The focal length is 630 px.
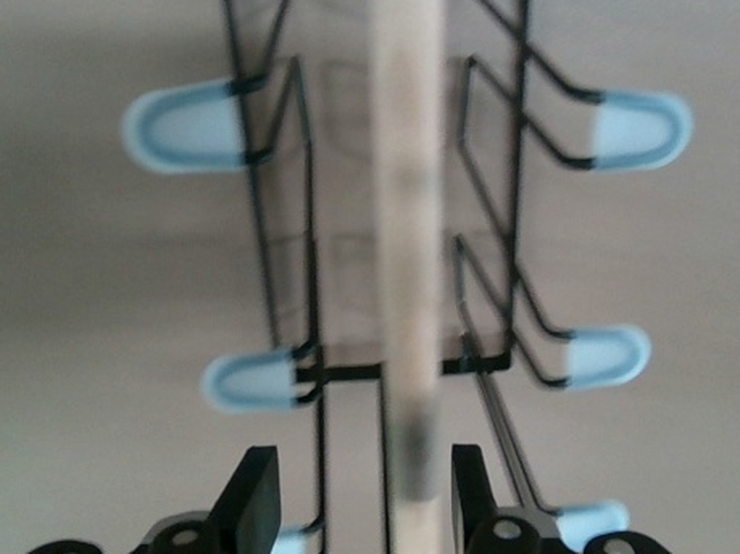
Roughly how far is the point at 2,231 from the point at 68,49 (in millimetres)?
102

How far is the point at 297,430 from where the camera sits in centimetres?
38.5

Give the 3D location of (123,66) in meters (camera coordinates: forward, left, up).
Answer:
(0.280, 0.110, 0.094)

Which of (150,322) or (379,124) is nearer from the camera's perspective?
(379,124)

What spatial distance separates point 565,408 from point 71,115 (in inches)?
12.35

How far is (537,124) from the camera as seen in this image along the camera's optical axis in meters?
0.290

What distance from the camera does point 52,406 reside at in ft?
1.223

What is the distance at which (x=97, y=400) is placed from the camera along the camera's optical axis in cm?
37.1

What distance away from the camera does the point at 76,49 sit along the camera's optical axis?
0.907 feet

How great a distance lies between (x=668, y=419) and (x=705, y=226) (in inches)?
5.29

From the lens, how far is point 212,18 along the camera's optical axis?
0.270 meters

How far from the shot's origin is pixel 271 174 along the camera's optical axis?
305 mm

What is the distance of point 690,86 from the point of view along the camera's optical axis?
28.6cm

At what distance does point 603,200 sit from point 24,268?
0.984 feet

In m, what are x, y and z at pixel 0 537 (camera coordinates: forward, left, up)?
(0.425, 0.238, -0.168)

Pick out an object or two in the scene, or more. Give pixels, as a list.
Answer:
- rack [370,171]

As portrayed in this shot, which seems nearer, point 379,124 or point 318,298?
point 379,124

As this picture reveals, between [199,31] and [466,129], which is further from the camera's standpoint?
[466,129]
